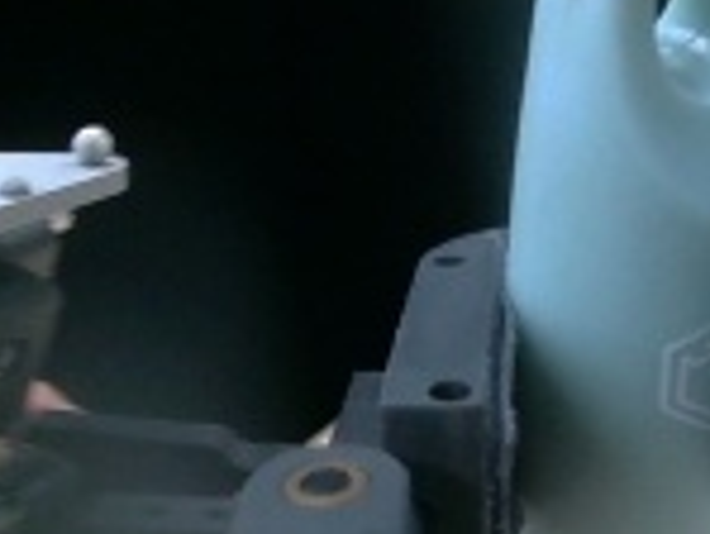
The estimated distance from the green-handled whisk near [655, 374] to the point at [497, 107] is 1.7 meters.
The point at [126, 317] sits 1.5 meters from the camera.
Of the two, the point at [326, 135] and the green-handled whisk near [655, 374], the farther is the point at [326, 135].
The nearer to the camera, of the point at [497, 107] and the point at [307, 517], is the point at [307, 517].
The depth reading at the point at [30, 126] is 1.4 meters.
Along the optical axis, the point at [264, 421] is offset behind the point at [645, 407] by 1.5 meters.
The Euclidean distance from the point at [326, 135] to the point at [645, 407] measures 1.5 meters.
